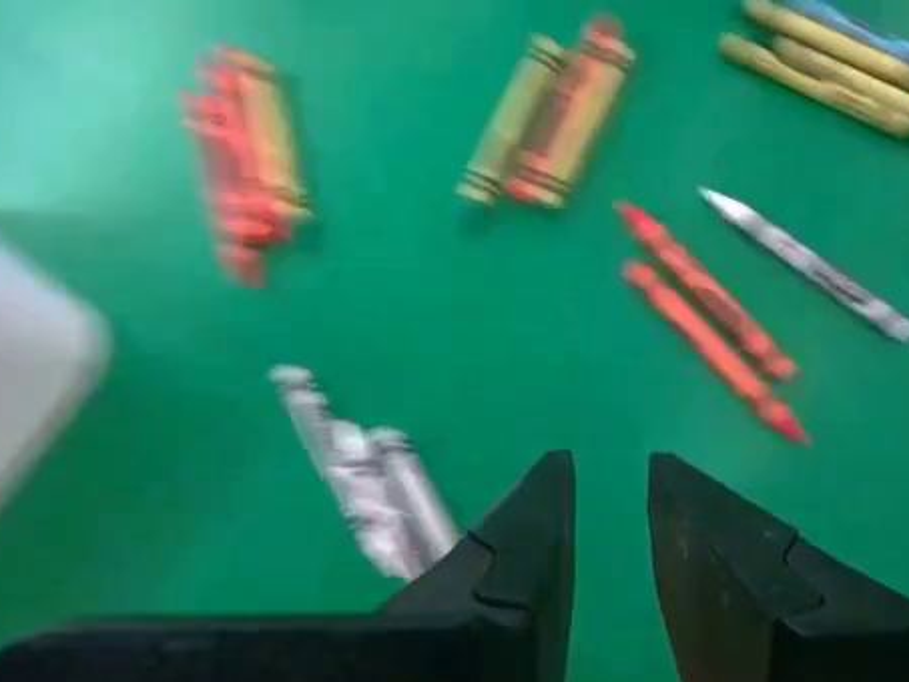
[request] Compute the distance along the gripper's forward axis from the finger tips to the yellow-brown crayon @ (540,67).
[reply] Roughly 0.205 m
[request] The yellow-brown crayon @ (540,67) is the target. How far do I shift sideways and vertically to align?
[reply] 0.016 m left and 0.081 m up
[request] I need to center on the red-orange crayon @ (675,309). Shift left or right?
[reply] Right
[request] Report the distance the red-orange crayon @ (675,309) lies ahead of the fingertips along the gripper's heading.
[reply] Roughly 0.149 m
